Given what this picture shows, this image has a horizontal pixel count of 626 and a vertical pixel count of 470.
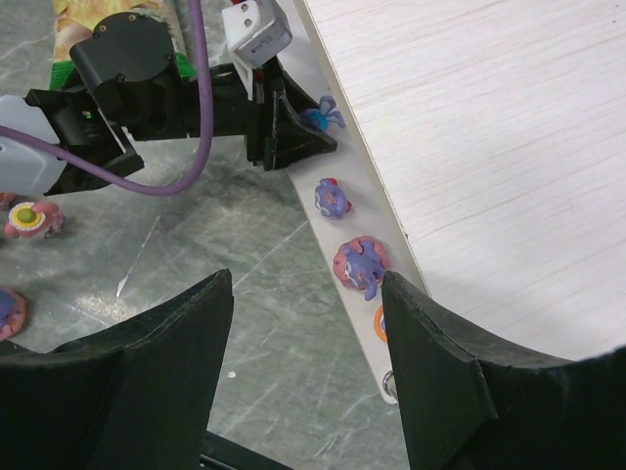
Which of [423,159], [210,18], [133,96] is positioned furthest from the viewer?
[210,18]

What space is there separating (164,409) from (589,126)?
20.8cm

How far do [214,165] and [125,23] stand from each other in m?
0.241

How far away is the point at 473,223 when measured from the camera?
169 mm

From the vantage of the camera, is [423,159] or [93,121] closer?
[423,159]

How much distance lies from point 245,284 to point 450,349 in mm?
440

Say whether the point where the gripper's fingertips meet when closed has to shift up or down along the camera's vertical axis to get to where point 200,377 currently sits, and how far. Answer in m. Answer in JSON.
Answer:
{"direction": "down", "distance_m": 0.023}

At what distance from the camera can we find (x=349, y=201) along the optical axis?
0.455 metres

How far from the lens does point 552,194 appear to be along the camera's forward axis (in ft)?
0.571

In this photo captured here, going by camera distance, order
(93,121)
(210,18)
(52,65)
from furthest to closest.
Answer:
(210,18), (52,65), (93,121)

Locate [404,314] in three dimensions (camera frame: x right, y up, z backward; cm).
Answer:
(2.4, -2.3, -10.8)

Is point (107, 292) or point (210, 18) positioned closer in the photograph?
point (107, 292)

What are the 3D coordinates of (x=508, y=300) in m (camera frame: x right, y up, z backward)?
(0.082, -0.029, -0.166)

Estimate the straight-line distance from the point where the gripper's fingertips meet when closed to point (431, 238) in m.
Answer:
0.058

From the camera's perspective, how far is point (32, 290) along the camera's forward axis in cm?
47.1

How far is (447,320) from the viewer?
9.4cm

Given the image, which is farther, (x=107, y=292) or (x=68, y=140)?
(x=107, y=292)

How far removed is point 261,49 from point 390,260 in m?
0.264

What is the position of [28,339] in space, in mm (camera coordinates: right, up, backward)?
(-356, -130, -464)

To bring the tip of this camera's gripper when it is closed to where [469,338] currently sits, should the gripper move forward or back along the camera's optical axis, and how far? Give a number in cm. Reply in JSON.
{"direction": "back", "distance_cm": 6.7}

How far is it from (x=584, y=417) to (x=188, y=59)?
1.904 feet

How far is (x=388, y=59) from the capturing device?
0.173 meters

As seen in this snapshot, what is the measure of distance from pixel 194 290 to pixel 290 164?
1.036 ft

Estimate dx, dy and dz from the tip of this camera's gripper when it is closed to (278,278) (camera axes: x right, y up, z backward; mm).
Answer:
(-49, -41, -351)

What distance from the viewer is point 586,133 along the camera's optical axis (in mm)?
179

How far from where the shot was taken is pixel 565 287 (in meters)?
0.170

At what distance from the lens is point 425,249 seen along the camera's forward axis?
0.165 metres
